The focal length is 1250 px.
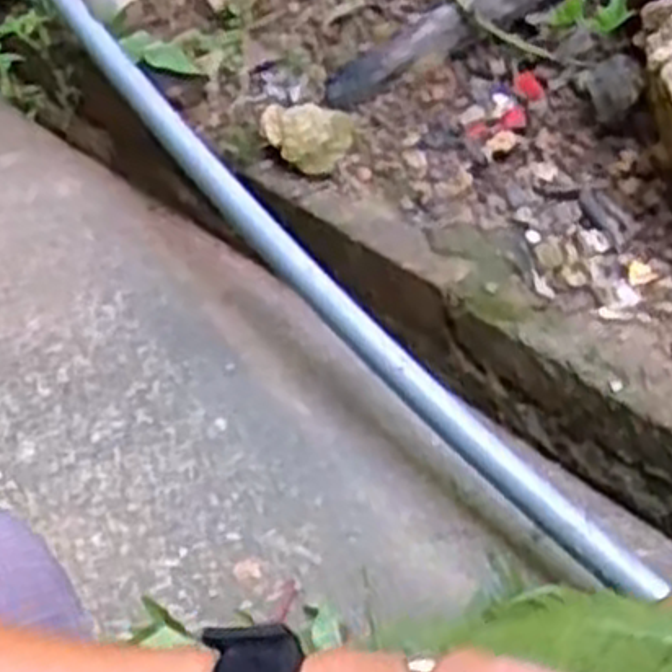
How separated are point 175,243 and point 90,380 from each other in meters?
0.171

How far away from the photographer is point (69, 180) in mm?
1177

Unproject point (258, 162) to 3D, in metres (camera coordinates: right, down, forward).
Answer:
(-0.062, -0.139, 1.002)

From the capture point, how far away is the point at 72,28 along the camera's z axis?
3.626ft

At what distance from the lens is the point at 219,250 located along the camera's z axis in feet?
3.497

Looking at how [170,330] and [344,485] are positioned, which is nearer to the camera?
[344,485]

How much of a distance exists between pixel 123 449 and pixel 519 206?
0.341 m

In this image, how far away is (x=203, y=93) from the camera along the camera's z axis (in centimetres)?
106.9

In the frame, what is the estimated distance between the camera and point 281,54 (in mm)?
1086

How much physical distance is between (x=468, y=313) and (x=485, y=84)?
259 millimetres

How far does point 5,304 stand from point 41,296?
0.029 metres

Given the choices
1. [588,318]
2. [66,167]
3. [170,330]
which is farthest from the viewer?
[66,167]

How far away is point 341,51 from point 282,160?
14.9 cm

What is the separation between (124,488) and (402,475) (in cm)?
19.5

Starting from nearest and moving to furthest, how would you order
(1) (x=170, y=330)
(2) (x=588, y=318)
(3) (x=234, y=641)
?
(3) (x=234, y=641), (2) (x=588, y=318), (1) (x=170, y=330)

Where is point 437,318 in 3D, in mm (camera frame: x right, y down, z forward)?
(73, -12, 890)

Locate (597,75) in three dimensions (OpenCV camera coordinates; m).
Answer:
(0.202, -0.201, 0.961)

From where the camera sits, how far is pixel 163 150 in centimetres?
108.8

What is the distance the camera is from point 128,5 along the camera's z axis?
3.783 ft

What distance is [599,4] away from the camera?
0.992m

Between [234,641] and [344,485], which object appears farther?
[344,485]

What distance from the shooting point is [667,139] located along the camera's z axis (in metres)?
0.902
